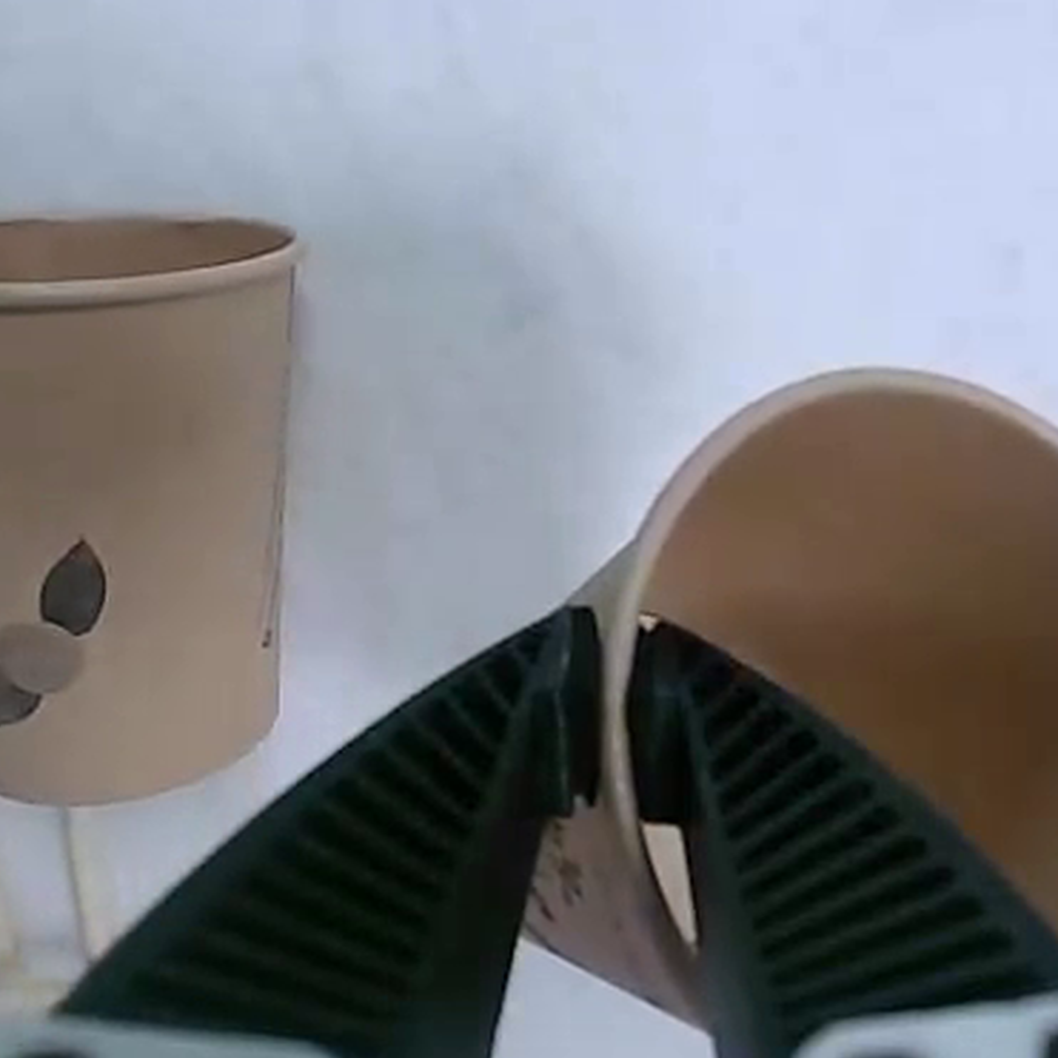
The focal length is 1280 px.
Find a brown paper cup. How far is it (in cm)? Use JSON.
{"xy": [64, 386], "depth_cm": 18.0}
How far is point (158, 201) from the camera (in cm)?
24.1
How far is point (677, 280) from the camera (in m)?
0.242
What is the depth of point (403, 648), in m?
0.257
